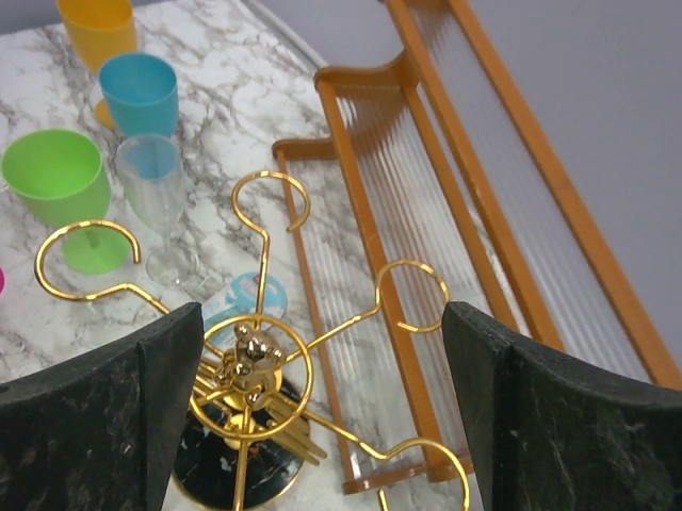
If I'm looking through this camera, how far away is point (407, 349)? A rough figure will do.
It's 40 centimetres away.

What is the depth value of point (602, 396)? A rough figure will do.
Somewhere near 6 centimetres.

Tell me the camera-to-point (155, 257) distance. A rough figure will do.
It's 54 centimetres away.

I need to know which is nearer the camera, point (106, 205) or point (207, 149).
Point (106, 205) is the nearer one.

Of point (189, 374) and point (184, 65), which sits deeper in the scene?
My answer is point (184, 65).

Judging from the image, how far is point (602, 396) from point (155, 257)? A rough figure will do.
Somewhere around 56 centimetres.

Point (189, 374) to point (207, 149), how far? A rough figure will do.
It comes to 58 centimetres.

